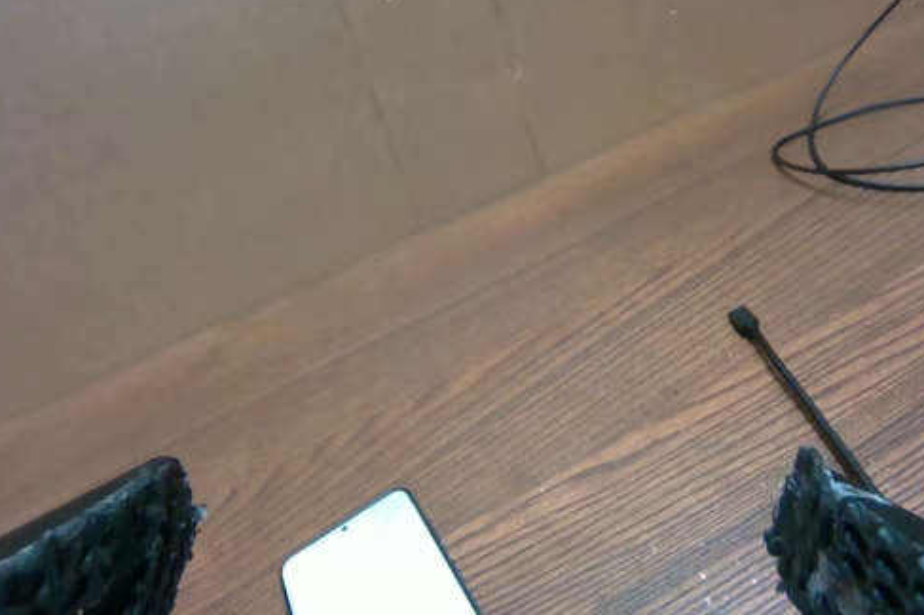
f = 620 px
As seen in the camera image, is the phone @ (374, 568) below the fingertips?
Yes.
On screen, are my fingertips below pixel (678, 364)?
Yes.
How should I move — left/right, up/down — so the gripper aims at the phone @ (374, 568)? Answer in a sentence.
Pointing the fingers straight at the phone @ (374, 568) calls for a shift of 2 inches left and 7 inches down.
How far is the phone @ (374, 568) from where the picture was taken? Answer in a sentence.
The phone @ (374, 568) has a depth from the camera of 11 inches.
